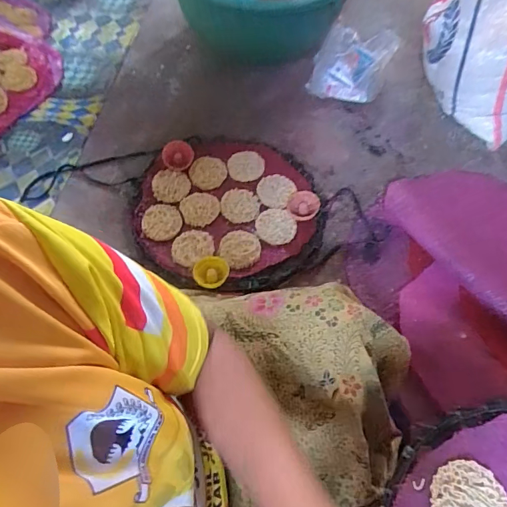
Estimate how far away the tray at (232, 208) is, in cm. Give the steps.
Opposite edges: (133, 215), (326, 215)
True span ≈ 37.6 cm
Span in pixels = 326 - 133 = 193 px
Focal length ≈ 410 px
Depth = focal length * true span / span in pixels = 410 * 37.6 / 193 = 79.9 cm
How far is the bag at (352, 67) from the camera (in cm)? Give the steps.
Opposite edges: (382, 29), (351, 102)
True span ≈ 19.1 cm
Span in pixels = sqrt((382 - 351)^2 + (102 - 29)^2) = 79 px
Depth = focal length * true span / span in pixels = 410 * 19.1 / 79 = 99.1 cm
